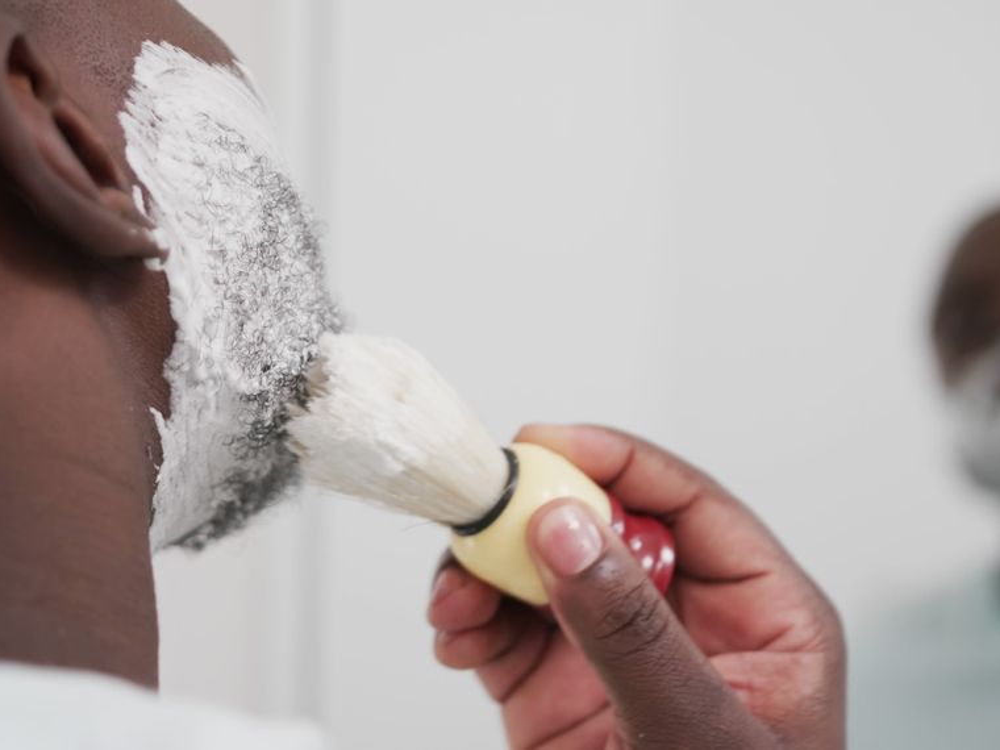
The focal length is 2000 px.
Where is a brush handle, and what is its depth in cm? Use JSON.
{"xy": [532, 495], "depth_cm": 50.4}
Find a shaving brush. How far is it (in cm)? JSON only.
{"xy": [445, 462], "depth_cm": 49.1}
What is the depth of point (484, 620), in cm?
56.5
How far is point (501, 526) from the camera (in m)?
0.504
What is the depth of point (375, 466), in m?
0.489
